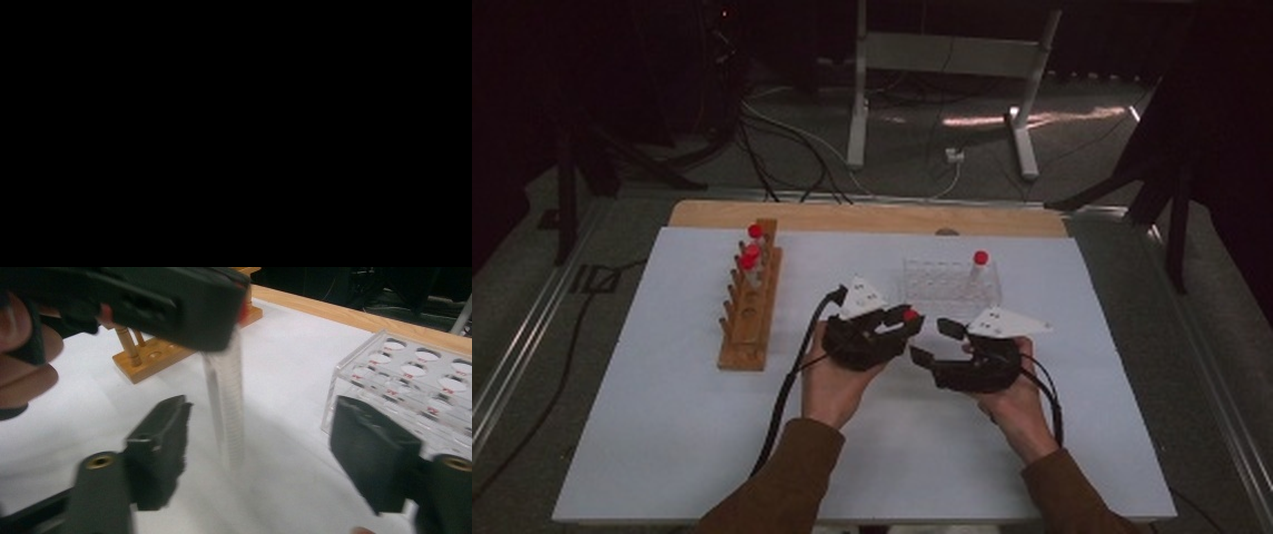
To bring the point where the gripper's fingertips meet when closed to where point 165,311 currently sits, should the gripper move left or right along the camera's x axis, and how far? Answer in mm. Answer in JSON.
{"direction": "left", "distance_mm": 30}

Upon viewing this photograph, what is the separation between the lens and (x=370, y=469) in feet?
0.24

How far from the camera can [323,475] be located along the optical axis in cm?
19.7

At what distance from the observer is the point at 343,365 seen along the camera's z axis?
0.597 ft

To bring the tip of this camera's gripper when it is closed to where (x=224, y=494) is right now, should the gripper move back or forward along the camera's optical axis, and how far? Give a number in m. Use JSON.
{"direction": "forward", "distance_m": 0.082}

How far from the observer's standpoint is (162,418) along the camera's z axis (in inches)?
3.16

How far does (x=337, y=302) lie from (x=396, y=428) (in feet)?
5.27

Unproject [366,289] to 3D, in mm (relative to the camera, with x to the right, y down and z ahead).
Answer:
(887, -746, 1623)

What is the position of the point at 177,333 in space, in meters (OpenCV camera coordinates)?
(-0.018, -0.021, 0.077)

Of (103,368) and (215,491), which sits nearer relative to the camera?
(215,491)

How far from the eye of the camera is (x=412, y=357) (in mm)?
184

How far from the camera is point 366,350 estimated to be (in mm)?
196

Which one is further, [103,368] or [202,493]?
[103,368]

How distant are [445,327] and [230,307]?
189.8 cm

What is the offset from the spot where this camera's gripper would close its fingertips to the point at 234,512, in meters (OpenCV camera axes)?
(-0.010, 0.079, 0.071)

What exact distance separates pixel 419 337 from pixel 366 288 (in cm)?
154.6

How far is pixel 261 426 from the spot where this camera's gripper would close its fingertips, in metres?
0.13

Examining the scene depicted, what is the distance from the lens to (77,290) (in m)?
0.07

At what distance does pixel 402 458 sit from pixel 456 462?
1.4 centimetres

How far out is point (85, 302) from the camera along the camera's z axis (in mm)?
67

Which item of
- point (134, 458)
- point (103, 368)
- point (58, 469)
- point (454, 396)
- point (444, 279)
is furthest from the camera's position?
point (444, 279)

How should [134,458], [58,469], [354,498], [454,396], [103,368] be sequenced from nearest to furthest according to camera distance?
[134,458], [454,396], [354,498], [58,469], [103,368]

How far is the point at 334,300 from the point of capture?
1445 millimetres

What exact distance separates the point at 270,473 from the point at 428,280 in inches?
61.44

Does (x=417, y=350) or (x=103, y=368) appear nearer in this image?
(x=417, y=350)

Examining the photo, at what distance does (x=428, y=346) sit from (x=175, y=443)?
0.22m

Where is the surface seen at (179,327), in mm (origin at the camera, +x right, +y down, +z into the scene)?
(-17, -23, 76)
